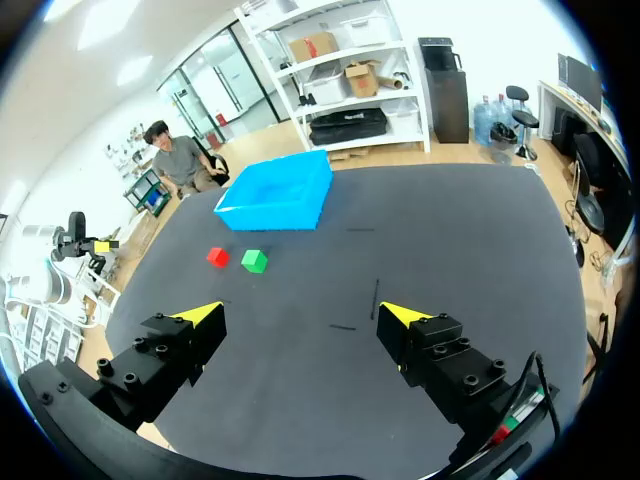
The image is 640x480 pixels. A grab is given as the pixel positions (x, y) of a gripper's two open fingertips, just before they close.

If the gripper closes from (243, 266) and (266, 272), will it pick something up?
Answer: Yes

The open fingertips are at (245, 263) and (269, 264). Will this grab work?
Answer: Yes

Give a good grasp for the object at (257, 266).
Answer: [[246, 274], [270, 257]]

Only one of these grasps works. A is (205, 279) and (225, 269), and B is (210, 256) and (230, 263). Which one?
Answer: B

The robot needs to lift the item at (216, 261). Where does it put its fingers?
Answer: [[211, 269], [228, 249]]

